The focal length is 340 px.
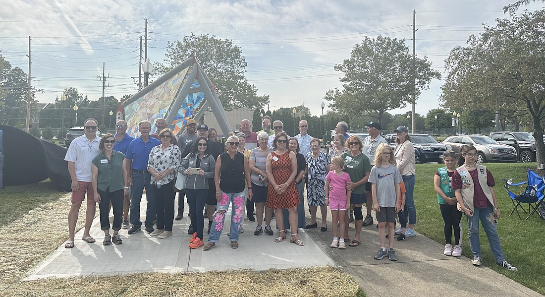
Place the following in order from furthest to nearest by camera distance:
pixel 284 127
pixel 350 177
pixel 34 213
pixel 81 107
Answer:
pixel 81 107
pixel 284 127
pixel 34 213
pixel 350 177

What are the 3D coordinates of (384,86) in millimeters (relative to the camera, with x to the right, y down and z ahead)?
(8671, -4785, 26078)

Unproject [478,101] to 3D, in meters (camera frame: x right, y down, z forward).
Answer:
(7.16, -1.61, 11.70)

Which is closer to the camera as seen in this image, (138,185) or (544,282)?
(544,282)

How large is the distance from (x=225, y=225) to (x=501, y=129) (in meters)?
47.4

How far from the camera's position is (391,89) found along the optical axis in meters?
26.6

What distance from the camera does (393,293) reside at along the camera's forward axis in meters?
3.38

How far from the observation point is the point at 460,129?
49.5 meters

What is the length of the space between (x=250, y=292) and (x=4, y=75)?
2738 inches

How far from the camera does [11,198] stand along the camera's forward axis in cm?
824

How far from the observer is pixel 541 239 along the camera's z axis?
16.3 ft

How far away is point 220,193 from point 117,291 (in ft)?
5.95

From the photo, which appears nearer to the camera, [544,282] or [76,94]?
[544,282]

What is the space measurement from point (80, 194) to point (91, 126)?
3.20ft

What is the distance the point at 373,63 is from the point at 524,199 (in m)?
22.3

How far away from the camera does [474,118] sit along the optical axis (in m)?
40.7

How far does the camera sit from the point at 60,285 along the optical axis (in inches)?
136

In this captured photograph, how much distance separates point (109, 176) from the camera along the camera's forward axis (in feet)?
15.7

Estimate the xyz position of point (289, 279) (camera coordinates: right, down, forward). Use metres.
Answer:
(0.18, 1.42, 3.65)

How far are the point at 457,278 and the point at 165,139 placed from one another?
4.23m

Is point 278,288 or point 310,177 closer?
point 278,288

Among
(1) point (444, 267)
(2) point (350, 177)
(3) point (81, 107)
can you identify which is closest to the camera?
(1) point (444, 267)

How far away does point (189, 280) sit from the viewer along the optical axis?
358 cm
